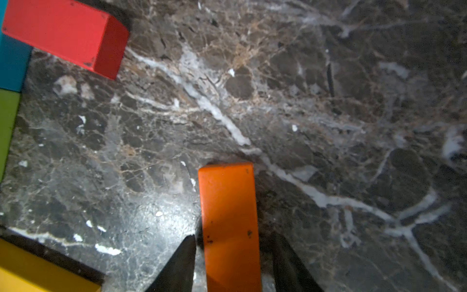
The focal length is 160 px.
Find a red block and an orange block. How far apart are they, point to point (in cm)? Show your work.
Red block: at (65, 27), depth: about 8.7 cm
Orange block: at (231, 236), depth: about 8.4 cm
Gap across the image: about 13.5 cm
Depth gap = 8.7 - 8.4 = 0.3 cm
Total distance = sqrt(gap across the image^2 + depth gap^2) = sqrt(13.5^2 + 0.3^2) = 13.5 cm
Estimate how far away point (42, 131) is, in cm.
10.8
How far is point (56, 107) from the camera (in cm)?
10.6
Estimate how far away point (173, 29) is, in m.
0.10
